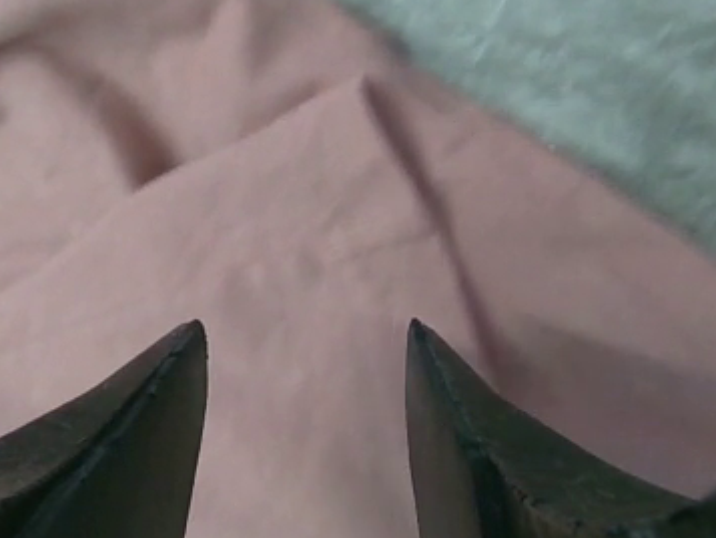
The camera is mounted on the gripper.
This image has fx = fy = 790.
Q: To find the pink cloth at 89,143 in a copy of this photo flipped top-to-bottom, should you look on the right or left?
(A) left (B) right
A: A
Q: If this photo were printed on thin paper and viewed from the printed side, on which side would the pink cloth at 89,143 be: right or left?
(A) right (B) left
A: B
